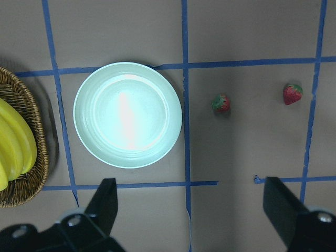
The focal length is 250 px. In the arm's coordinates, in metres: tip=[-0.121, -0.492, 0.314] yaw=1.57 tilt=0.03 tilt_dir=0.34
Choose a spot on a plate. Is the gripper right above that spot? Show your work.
Plate: pixel (127, 114)
Spot straight below the gripper: (180, 108)
Error right in the image ≈ -0.099 m
Error up in the image ≈ -0.010 m
Image right, in the arm's axes = (cos(yaw), sin(yaw)) = (cos(1.57), sin(1.57)) = (0.001, 1.000)
Image up, in the arm's axes = (-sin(yaw), cos(yaw)) = (-1.000, 0.001)
Move = error right × image right + error up × image up = -0.099 × (0.001, 1.000) + (-0.010) × (-1.000, 0.001) = (0.010, -0.099) m
Goal = tip + move = (-0.121, -0.492) + (0.010, -0.099) = (-0.111, -0.591) m
Distance to move = √(0.010² + (-0.099)²) = 0.100 m
Lined up (within 0.02 m)? 0.100 ≥ 0.02, so no
